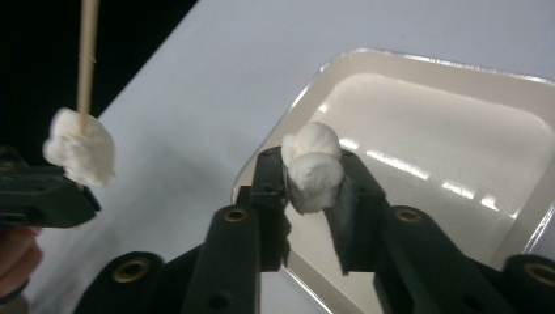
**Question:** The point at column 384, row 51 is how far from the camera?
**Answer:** 7.6 inches.

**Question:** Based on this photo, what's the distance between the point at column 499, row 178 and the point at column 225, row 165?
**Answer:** 7.2 inches.

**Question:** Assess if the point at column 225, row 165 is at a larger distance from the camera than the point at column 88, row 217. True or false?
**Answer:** True.

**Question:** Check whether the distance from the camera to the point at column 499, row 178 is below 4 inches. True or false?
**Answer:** False.

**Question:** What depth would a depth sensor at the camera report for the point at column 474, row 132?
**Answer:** 6.2 inches.

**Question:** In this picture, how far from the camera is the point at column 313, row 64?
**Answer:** 9.8 inches.

